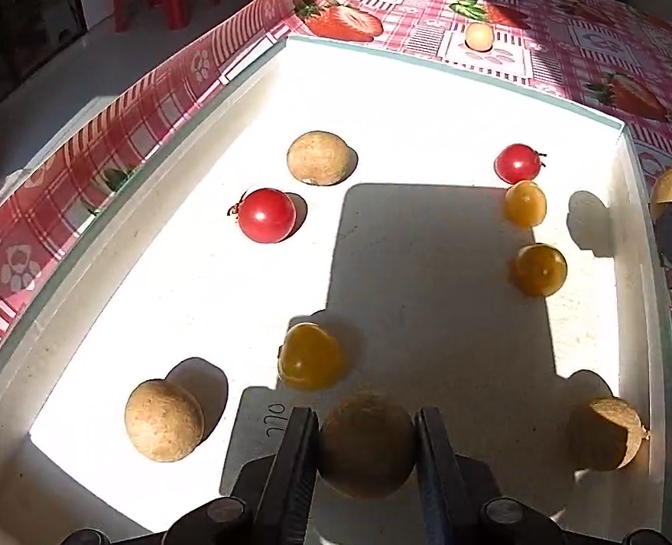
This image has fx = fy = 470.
Let me check the distance from the spot at (631, 415) to the spot at (281, 98). Measure in inches. Answer in a sentence.

It's about 9.5in.

Let me check the distance from the spot at (67, 241) to the spot at (491, 186). Measure in inches. Answer in a sentence.

It's about 7.7in.

Let me check the distance from the spot at (24, 206) to the spot at (324, 355). Measure in inches. Answer in a sentence.

It's about 4.9in.

What distance separates the spot at (491, 186) from the camera? Measure in inches. Tell me briefly.

8.8in from the camera.

What distance separates the spot at (631, 415) from the camera? Measure in inches. Answer in a sentence.

I'd say 4.8in.

Which is farther from the spot the photo was taken from, the spot at (324, 355) or the spot at (67, 241)? Answer in a sentence.

The spot at (67, 241) is further.

